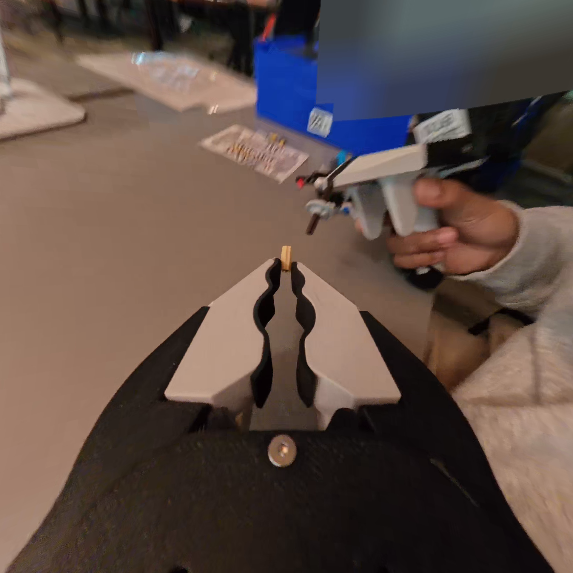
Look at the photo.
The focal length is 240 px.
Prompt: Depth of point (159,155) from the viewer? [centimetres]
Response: It's about 32.5 centimetres away.

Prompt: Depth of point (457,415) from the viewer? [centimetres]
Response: It's about 6.0 centimetres away.

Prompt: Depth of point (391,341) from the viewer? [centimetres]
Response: It's about 8.2 centimetres away.

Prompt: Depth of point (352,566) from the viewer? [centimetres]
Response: It's about 3.7 centimetres away.

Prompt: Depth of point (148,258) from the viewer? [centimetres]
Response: It's about 21.9 centimetres away.

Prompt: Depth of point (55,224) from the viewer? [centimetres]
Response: It's about 22.2 centimetres away.

